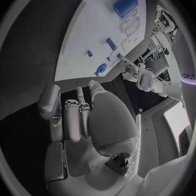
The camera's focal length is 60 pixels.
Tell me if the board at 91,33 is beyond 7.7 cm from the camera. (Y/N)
Y

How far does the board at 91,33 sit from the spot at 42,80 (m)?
Approx. 0.190 m

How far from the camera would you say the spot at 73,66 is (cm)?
Approx. 18.5 cm

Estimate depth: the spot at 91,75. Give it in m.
Approx. 0.335 m

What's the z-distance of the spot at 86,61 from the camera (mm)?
Approx. 206 mm

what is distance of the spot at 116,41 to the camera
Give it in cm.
Approx. 18.4 cm

